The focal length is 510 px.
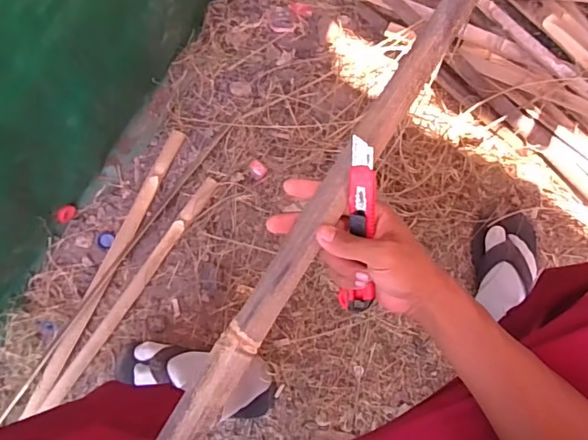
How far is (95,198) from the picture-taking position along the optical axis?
95.4 cm

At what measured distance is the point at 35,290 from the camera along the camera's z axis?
3.041ft

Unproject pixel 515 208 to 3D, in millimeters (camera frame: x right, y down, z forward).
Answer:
(389, -20, 846)

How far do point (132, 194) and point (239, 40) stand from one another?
355mm

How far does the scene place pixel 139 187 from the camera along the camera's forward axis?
38.15 inches

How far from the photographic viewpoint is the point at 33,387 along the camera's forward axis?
899 mm

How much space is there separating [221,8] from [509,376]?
883 mm

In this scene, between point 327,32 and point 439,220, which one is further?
point 327,32

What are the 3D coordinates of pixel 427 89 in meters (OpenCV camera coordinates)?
(0.247, -0.239, 0.906)

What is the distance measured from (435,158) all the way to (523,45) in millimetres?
274

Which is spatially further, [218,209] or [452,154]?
[218,209]

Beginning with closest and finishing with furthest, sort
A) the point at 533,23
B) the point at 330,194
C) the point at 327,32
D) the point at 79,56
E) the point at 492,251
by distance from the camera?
the point at 330,194, the point at 79,56, the point at 492,251, the point at 533,23, the point at 327,32

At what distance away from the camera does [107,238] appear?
0.951 meters

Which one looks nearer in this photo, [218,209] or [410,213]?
[410,213]

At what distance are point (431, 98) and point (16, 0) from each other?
24.82 inches

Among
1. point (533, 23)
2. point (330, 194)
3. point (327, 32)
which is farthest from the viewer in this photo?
point (327, 32)

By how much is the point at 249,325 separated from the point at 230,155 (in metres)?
0.587

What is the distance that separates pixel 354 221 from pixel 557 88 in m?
0.629

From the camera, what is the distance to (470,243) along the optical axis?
33.25 inches

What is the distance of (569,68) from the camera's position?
84.5 cm

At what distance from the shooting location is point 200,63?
99.9 centimetres

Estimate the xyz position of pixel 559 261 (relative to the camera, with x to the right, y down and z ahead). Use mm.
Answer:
(455, 71, 815)

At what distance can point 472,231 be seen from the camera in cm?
84.5
